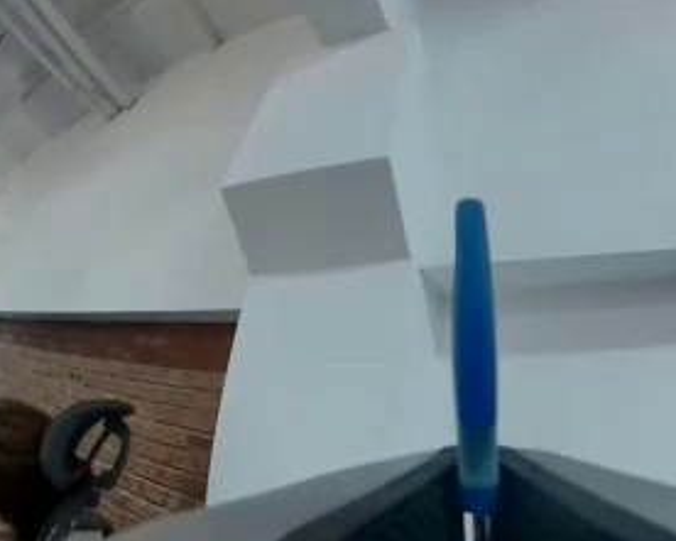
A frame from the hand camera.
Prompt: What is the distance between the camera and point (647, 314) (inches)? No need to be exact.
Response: 23 inches

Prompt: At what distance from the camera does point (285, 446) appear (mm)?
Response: 659 millimetres

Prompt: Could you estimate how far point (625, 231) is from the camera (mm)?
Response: 539 millimetres

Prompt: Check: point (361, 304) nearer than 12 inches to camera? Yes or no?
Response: no

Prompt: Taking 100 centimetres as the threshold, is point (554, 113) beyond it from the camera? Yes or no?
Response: no

